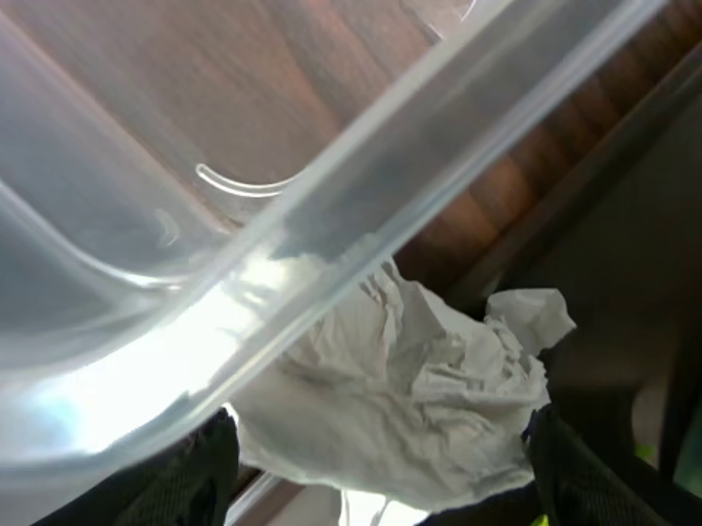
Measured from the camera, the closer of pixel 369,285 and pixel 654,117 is pixel 369,285.
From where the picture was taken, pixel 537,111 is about 12.7 cm away.
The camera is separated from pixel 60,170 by 12.9 cm.
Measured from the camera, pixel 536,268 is 13.0 cm away.
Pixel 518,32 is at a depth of 12.5 cm.
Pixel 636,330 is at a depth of 13.1 cm.
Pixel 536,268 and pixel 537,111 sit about 4.3 cm from each other.
